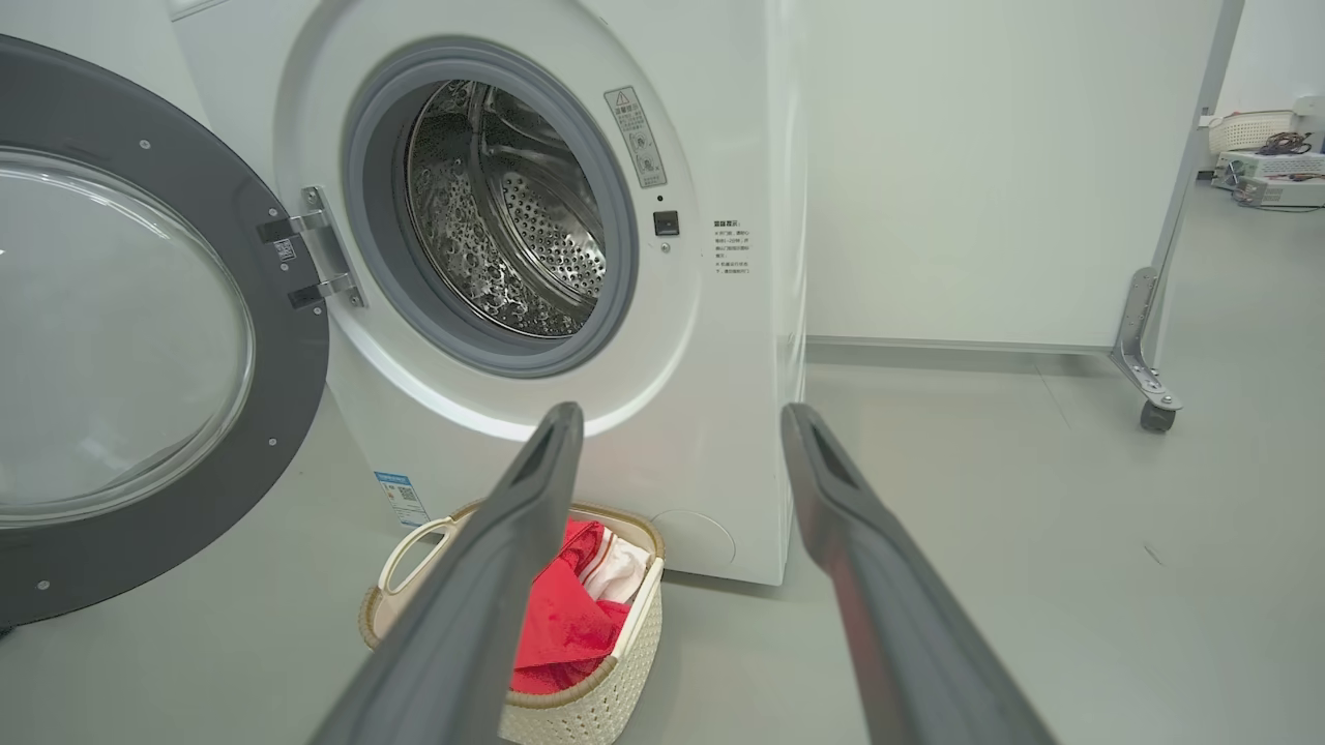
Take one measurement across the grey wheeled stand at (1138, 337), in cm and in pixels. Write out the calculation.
Real size ≈ 24.8 cm
Edges: (1130, 286), (1154, 430)
Size in the image = sqrt((1154 - 1130)^2 + (430 - 286)^2) = 146 px
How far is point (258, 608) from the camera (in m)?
0.691
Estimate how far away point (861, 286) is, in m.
0.998
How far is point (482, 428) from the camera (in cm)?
60.9
